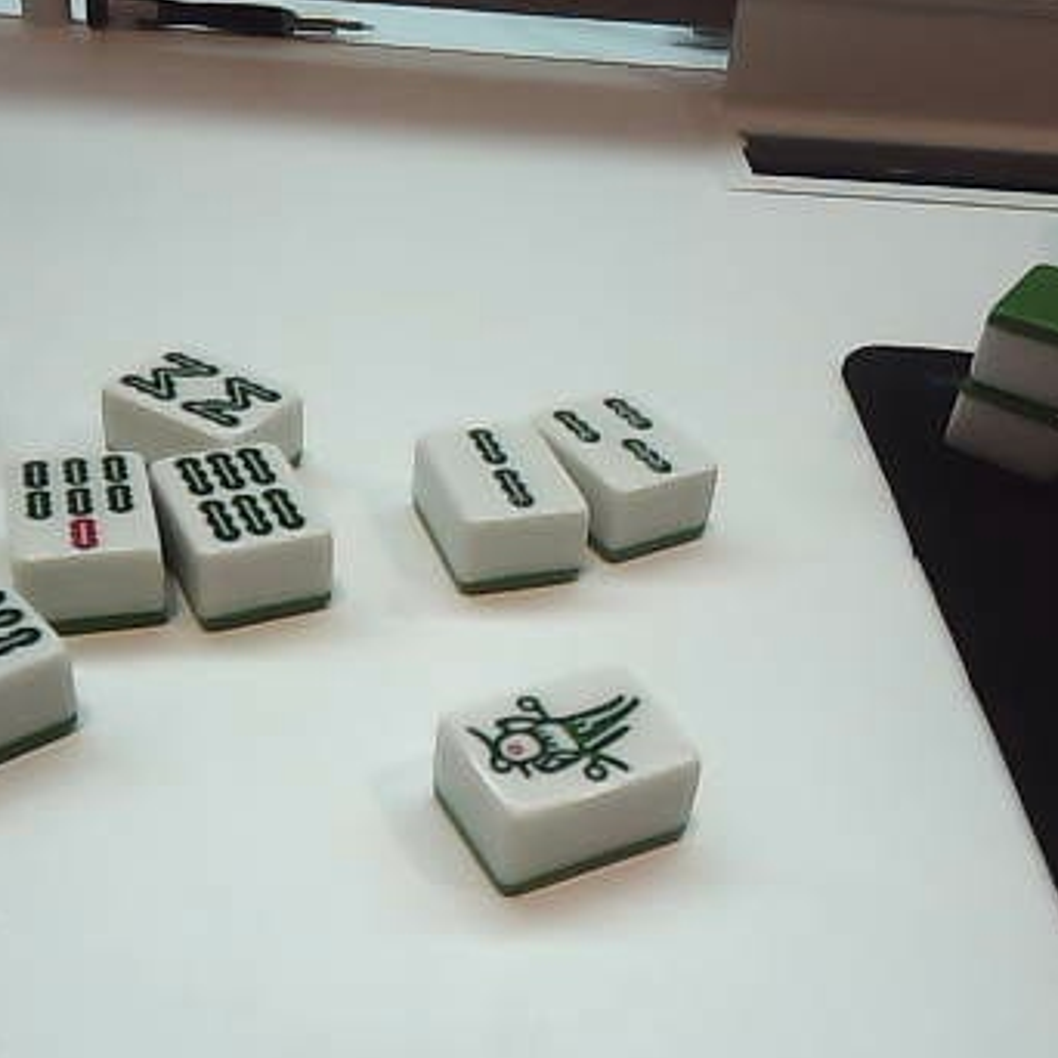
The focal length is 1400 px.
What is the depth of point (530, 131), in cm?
60.7
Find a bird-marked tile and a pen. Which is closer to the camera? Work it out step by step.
Bird-marked tile: at (570, 778), depth ≈ 26.3 cm
Pen: at (218, 23), depth ≈ 68.9 cm
Depths: 26.3 < 68.9
Answer: bird-marked tile
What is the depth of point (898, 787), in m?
0.299
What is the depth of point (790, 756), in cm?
30.5
